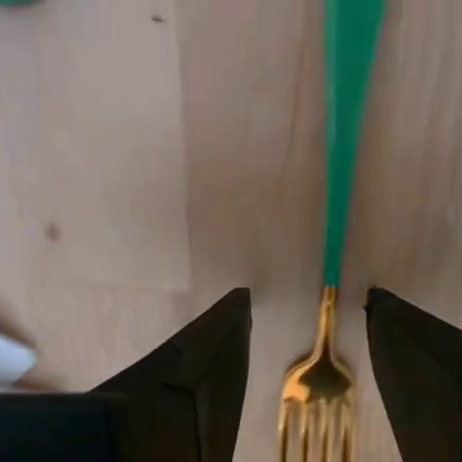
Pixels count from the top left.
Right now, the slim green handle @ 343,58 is 6.1 cm from the gripper tips.
